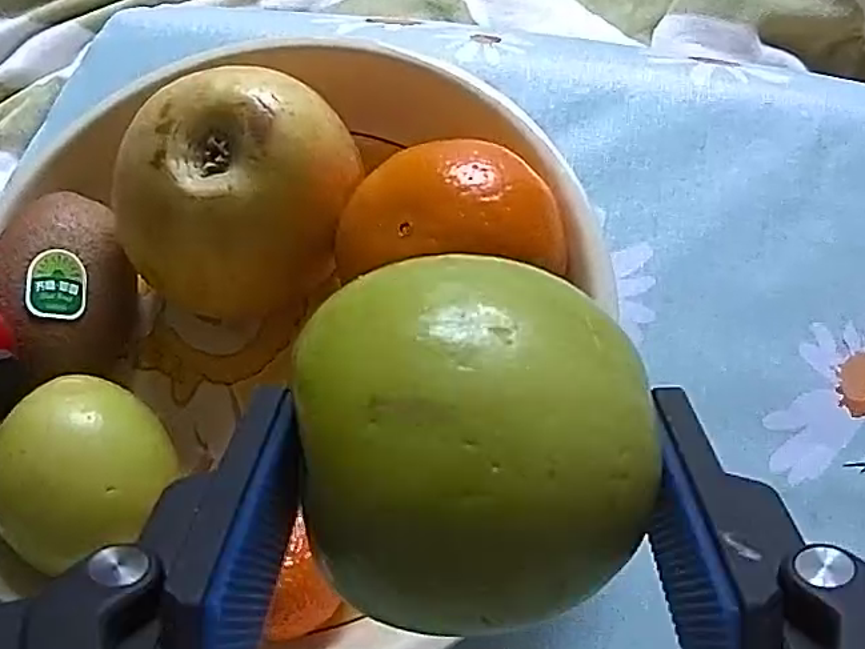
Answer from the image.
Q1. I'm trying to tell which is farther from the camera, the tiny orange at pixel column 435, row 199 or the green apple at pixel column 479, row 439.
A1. tiny orange

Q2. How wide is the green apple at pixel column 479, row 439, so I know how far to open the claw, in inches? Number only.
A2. 1.7

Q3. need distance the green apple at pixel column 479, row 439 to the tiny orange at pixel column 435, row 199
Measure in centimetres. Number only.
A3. 11.1

